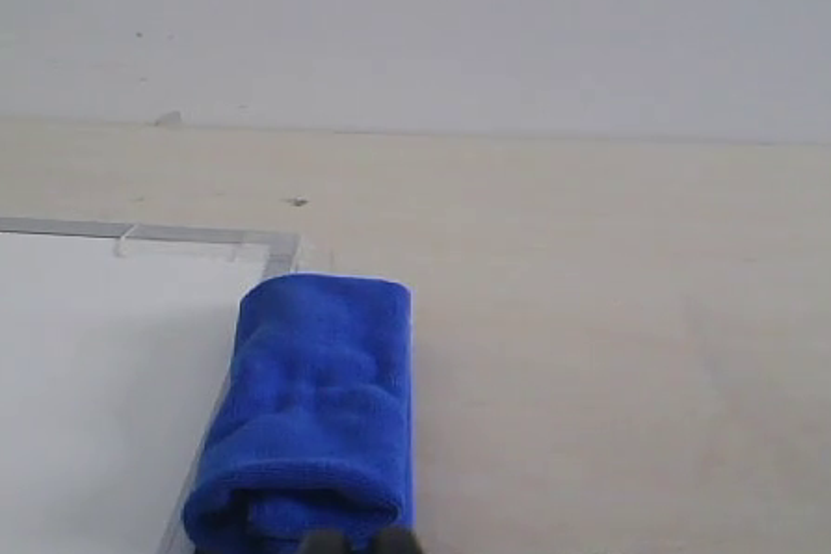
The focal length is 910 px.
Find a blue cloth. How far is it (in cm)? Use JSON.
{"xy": [316, 424], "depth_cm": 35.5}
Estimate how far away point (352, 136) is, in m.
0.662
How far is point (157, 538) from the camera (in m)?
0.346
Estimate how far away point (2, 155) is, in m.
0.640
